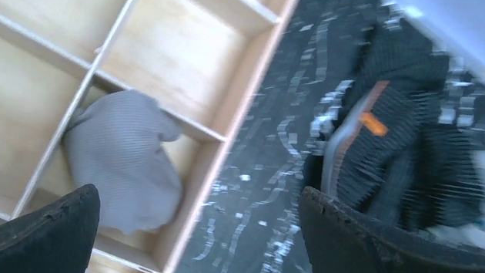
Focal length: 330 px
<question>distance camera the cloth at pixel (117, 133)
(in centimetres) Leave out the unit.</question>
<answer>21.2</answer>
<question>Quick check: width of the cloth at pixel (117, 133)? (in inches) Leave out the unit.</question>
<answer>2.6</answer>
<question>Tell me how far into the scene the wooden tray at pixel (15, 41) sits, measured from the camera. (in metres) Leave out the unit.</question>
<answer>0.236</answer>
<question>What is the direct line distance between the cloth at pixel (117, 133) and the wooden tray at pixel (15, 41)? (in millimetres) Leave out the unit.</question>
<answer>107</answer>
